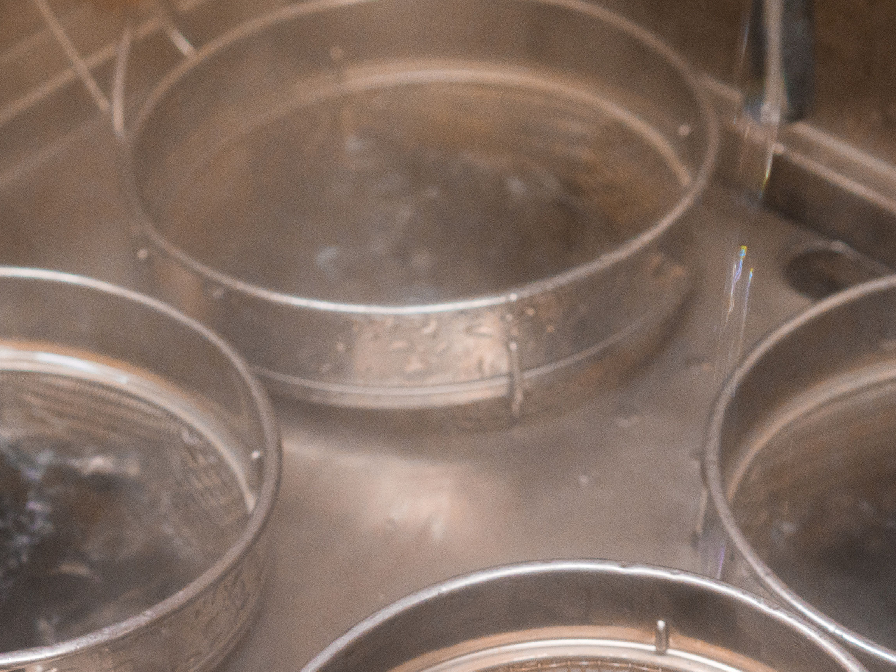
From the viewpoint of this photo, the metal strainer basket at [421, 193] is 77.6cm away.
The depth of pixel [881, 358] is 70.0cm.
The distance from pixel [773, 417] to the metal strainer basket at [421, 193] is 13.4cm.
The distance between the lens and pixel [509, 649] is 64.0cm.
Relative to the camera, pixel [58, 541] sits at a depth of 69.6cm.
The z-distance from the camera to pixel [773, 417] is 68.5cm.
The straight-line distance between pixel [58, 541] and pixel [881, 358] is 19.2cm.
